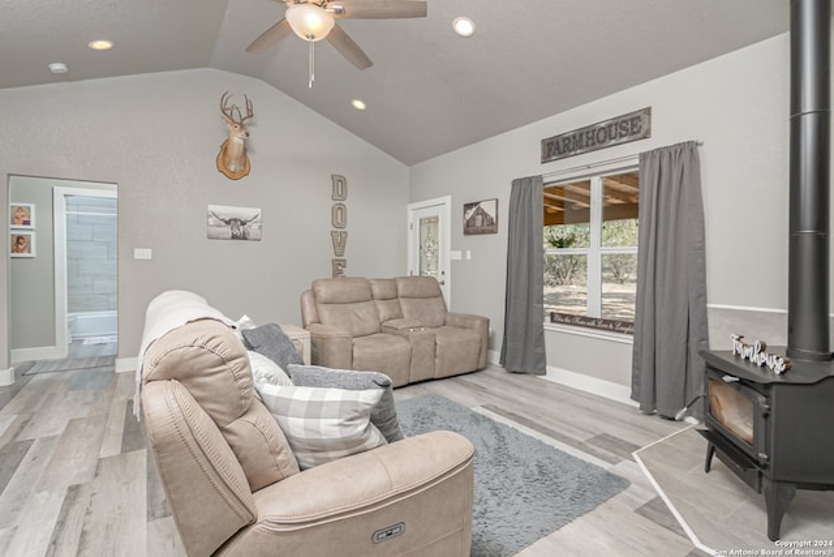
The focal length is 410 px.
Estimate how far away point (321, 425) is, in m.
1.241
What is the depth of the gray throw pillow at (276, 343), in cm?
221.9
